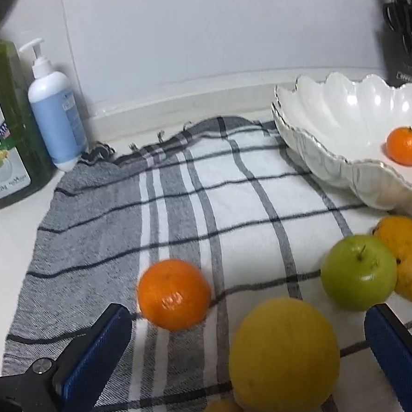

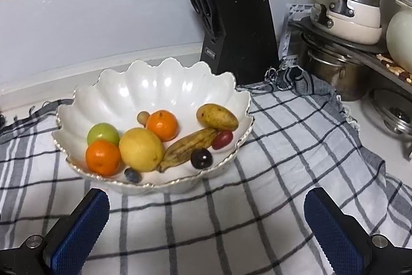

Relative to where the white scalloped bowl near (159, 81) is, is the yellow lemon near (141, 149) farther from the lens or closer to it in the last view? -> Closer
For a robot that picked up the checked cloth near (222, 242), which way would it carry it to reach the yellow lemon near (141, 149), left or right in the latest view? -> Left
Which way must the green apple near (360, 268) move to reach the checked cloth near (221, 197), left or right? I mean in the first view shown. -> Left
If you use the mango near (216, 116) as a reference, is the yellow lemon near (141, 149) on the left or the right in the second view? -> Left
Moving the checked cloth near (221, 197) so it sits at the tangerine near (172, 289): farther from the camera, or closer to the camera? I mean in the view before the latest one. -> Closer
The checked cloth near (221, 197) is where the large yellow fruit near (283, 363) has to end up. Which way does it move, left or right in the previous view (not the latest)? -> Left
